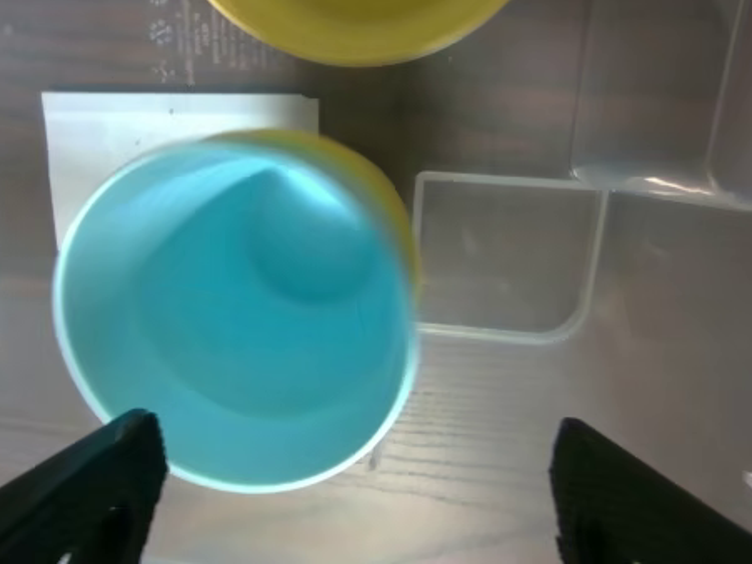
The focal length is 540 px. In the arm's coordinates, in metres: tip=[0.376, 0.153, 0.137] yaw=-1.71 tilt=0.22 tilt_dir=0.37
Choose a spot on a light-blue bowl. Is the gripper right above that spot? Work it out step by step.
Light-blue bowl: pixel (305, 377)
Spot straight below the gripper: (389, 264)
Gap right in the picture ~ -0.023 m
Gap up in the picture ~ -0.022 m
Picture right, in the arm's axes = (cos(yaw), sin(yaw)) = (cos(-1.71), sin(-1.71)) = (-0.139, -0.990)
Picture up, in the arm's axes = (-sin(yaw), cos(yaw)) = (0.990, -0.139)
Move = gap right * picture right + gap up * picture up = -0.023 * (-0.139, -0.990) + (-0.022) * (0.990, -0.139) = (-0.019, 0.026) m
Target = tip + move = (0.376, 0.153) + (-0.019, 0.026) = (0.357, 0.179) m
Distance to move = sqrt((-0.019)**2 + 0.026**2) = 0.032 m
Lined up (within 0.02 m)? 0.032 >= 0.02, so no
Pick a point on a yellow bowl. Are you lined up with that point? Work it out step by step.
Yellow bowl: pixel (349, 14)
Spot straight below the gripper: (389, 264)
Gap right in the picture ~ -0.013 m
Gap up in the picture ~ 0.095 m
Picture right, in the arm's axes = (cos(yaw), sin(yaw)) = (cos(-1.71), sin(-1.71)) = (-0.139, -0.990)
Picture up, in the arm's axes = (-sin(yaw), cos(yaw)) = (0.990, -0.139)
Move = gap right * picture right + gap up * picture up = -0.013 * (-0.139, -0.990) + 0.095 * (0.990, -0.139) = (0.096, 0.000) m
Target = tip + move = (0.376, 0.153) + (0.096, 0.000) = (0.472, 0.153) m
Distance to move = sqrt(0.096**2 + 0.000**2) = 0.096 m
Lined up (within 0.02 m)? 0.096 >= 0.02, so no
